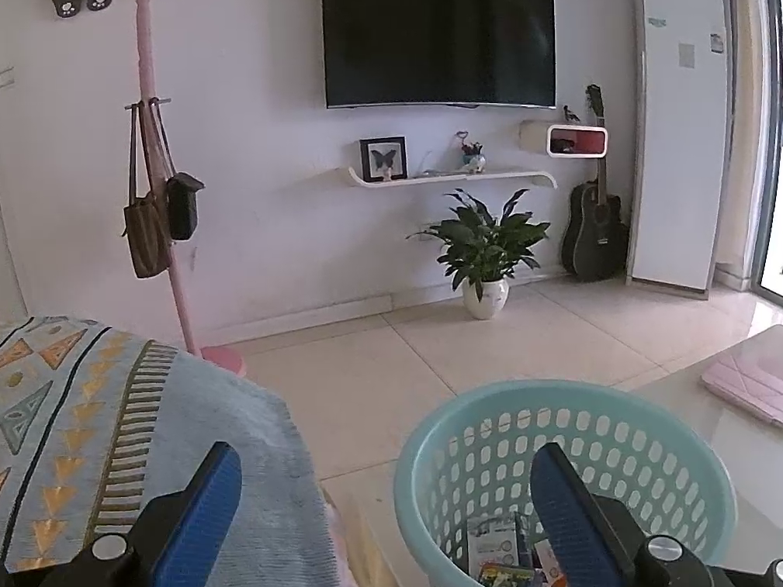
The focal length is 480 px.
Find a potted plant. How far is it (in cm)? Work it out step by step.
Pixel: (483, 250)
Edges: (446, 272), (531, 214)
Size in pixels = √((531 − 446)² + (272 − 214)²) = 103 px
Real size ≈ 42.4 cm
Depth = focal length × real size ÷ size in pixels = 480 × 42.4 ÷ 103 = 197.6 cm
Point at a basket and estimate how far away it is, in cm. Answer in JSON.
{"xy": [466, 457], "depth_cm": 42.5}
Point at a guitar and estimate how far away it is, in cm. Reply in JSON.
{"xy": [595, 236], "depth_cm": 224.4}
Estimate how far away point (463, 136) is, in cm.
190.3
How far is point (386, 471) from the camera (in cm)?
125.5
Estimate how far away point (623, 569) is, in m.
0.068
